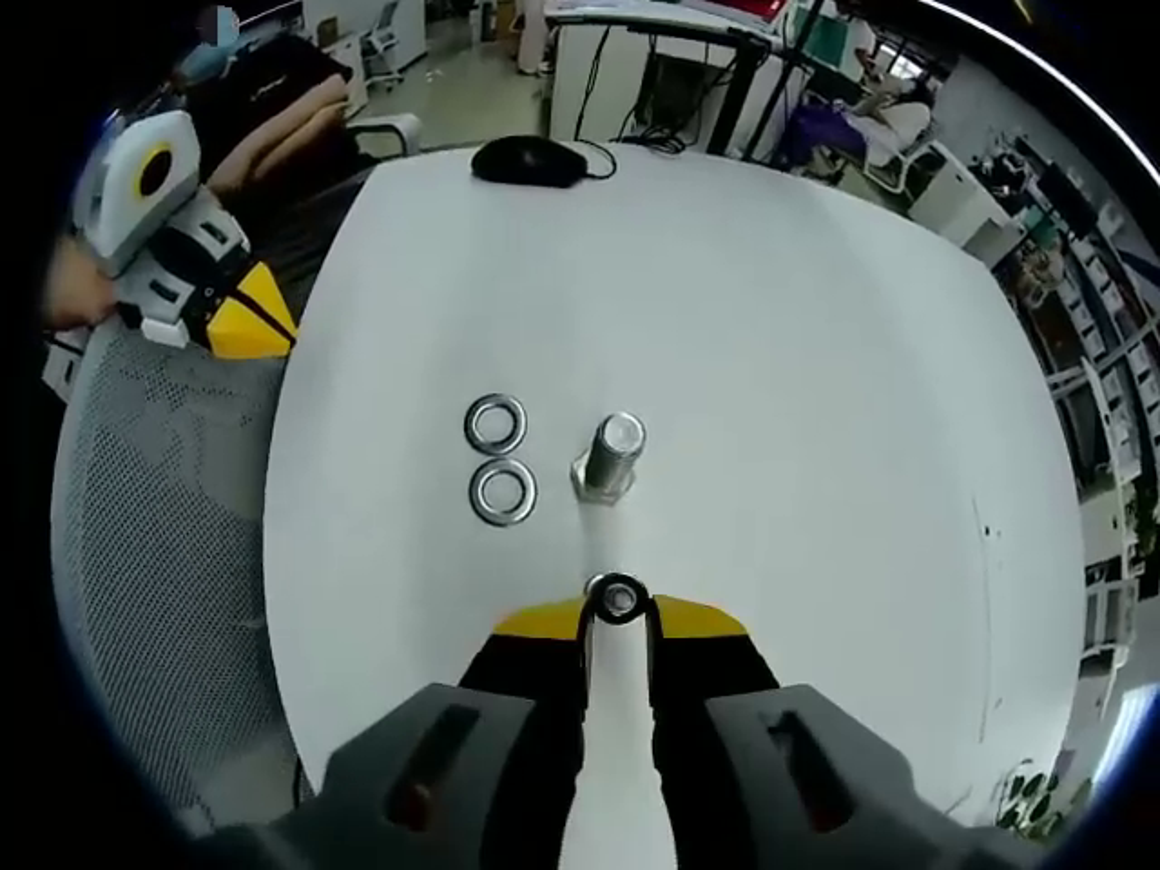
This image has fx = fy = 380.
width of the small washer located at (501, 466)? 3.6 centimetres.
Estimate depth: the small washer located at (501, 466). 19.8 centimetres.
